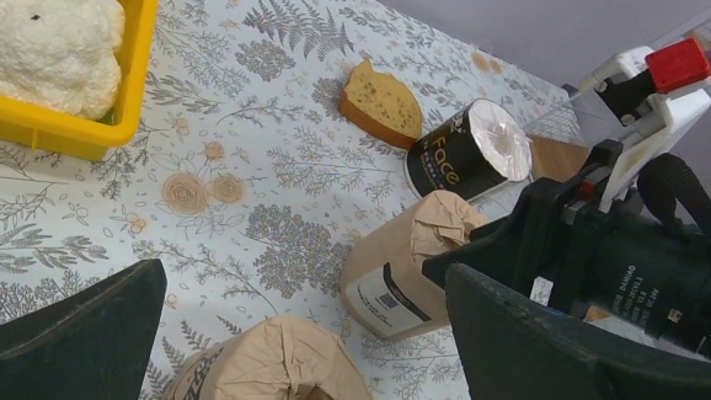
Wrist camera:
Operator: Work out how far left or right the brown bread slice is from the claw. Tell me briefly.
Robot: Maybe 0.082m to the right.
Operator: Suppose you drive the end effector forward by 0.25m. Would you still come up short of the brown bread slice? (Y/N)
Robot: Y
